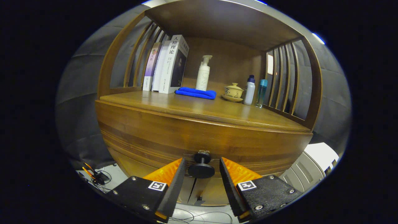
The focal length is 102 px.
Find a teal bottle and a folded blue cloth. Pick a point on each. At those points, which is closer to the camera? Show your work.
Teal bottle: at (261, 92), depth ≈ 36.7 cm
Folded blue cloth: at (196, 92), depth ≈ 32.9 cm
Depths: 32.9 < 36.7
Closer to the camera: folded blue cloth
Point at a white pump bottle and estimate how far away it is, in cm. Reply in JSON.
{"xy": [203, 75], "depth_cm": 34.8}
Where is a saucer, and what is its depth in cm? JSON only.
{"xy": [232, 99], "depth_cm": 35.6}
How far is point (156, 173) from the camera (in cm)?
8.9
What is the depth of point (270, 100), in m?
0.356
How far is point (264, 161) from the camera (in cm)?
15.4
